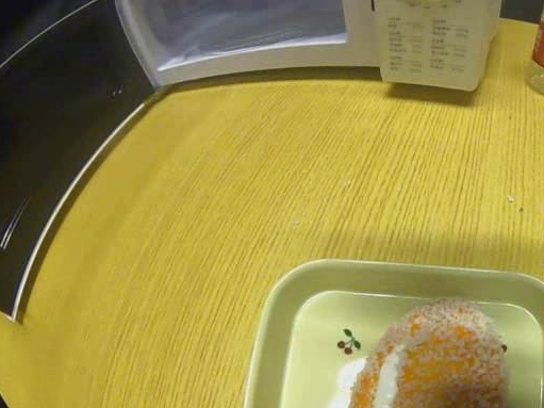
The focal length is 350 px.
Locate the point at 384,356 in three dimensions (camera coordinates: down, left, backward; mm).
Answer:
(55, -34, -95)

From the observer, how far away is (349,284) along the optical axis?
0.168m

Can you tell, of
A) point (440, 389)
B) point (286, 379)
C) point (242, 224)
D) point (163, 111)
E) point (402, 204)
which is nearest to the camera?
point (440, 389)

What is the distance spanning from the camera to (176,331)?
19.6cm

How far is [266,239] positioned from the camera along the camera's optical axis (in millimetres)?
213

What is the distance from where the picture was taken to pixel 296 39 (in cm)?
32.9

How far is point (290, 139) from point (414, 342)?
213mm

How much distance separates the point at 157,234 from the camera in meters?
0.257

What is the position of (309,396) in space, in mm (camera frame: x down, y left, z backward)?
(103, -11, -141)

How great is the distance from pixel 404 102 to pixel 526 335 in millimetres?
225

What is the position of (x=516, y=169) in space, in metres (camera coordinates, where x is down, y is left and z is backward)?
(-0.034, -0.153, -0.182)

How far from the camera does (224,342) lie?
17.8 centimetres

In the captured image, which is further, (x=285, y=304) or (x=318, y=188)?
(x=318, y=188)

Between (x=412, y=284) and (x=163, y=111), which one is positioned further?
(x=163, y=111)

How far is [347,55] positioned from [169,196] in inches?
7.89

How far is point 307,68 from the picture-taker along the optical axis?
354mm

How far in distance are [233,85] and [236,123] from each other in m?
0.093

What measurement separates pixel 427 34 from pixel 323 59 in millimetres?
114

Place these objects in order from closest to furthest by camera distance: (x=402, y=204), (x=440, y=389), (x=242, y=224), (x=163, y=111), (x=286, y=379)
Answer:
(x=440, y=389), (x=286, y=379), (x=402, y=204), (x=242, y=224), (x=163, y=111)

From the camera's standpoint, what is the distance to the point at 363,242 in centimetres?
18.5

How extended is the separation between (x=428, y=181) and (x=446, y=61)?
0.370ft

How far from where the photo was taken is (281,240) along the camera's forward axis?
0.682ft

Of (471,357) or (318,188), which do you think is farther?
(318,188)
